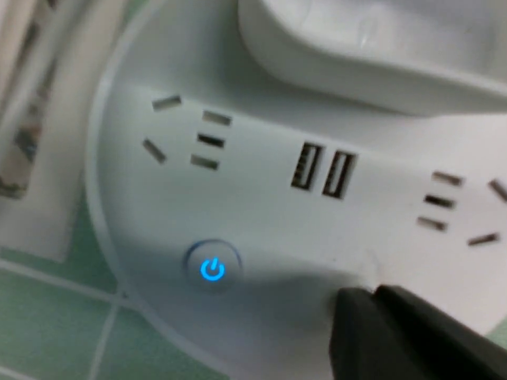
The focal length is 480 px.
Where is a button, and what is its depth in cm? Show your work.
Position in the image: (212, 259)
Endpoints: (185, 266), (241, 266)
Size in pixels = 241 - 185 = 56 px
Real size ≈ 1.6 cm
Distance from the camera = focal length * real size / size in pixels = 480 * 1.6 / 56 = 13.7 cm
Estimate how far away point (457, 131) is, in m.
0.127
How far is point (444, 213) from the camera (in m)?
0.131
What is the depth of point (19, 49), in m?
0.136
